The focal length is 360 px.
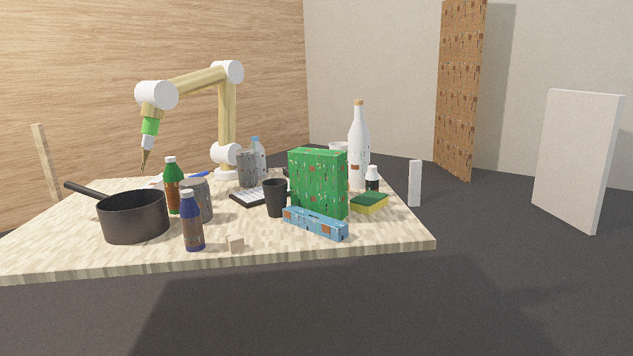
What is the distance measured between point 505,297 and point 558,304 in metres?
0.208

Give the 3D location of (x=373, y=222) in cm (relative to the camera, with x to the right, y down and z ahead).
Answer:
(15.7, 12.2, 98.8)

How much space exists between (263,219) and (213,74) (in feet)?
1.870

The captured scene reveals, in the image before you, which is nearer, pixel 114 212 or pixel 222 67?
pixel 114 212

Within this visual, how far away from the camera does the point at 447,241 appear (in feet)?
6.997

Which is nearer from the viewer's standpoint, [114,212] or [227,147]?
[114,212]

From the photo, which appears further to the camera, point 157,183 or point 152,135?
point 157,183

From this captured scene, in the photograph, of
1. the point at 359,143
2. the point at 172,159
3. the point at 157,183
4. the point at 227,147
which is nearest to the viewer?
the point at 172,159

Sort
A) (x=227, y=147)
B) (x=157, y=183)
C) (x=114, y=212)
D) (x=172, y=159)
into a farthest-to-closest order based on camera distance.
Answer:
(x=227, y=147), (x=157, y=183), (x=172, y=159), (x=114, y=212)

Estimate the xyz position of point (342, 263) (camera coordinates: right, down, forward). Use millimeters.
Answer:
(145, 465, 1959)

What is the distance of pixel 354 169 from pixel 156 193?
62.7 centimetres

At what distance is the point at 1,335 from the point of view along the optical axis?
5.018 ft

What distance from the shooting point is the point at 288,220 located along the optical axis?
1.000 m

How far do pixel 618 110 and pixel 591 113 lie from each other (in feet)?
0.514

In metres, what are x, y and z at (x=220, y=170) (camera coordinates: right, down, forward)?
(-0.380, -0.029, 1.412)

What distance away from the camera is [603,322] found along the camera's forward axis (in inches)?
57.12

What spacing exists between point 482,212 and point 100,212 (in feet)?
7.708

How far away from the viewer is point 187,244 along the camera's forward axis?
865mm

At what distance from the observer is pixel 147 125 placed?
108.1 centimetres

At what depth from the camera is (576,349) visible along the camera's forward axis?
1324 mm

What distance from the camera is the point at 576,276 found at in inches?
69.01

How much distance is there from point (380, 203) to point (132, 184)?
0.970m

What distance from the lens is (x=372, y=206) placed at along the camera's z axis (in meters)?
1.036
